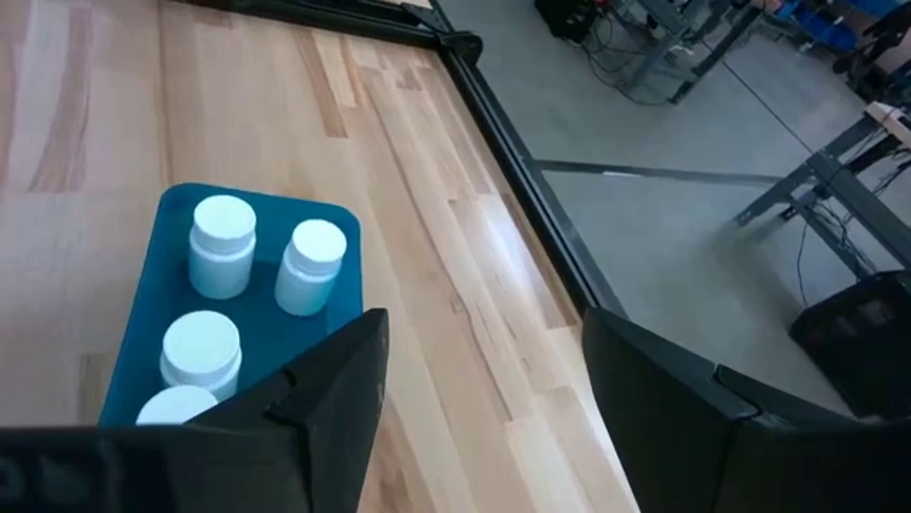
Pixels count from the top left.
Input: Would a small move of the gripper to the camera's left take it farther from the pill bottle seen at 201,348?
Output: No
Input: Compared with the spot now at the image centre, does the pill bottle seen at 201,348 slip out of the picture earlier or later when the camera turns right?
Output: Earlier
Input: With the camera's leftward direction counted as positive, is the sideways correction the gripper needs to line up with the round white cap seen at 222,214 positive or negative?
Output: Positive
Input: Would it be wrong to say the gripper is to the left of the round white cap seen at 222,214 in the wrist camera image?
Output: Yes
